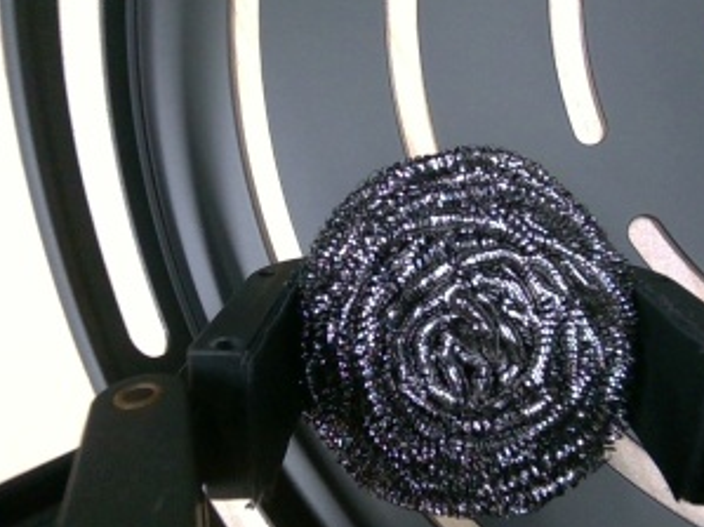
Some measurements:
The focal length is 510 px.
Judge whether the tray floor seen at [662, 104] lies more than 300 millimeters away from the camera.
Nope

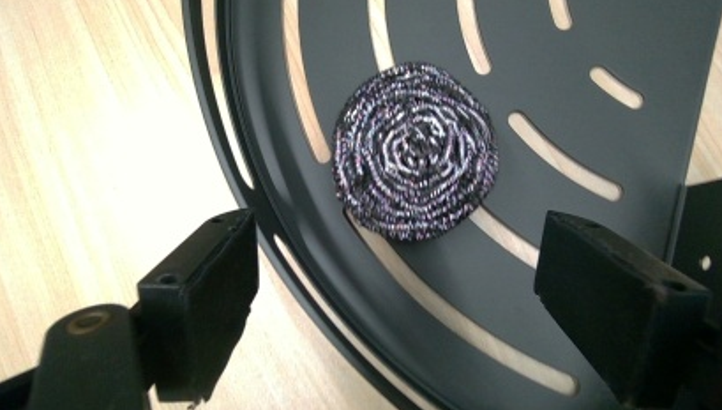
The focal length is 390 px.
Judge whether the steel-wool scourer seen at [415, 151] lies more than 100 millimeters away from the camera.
Yep

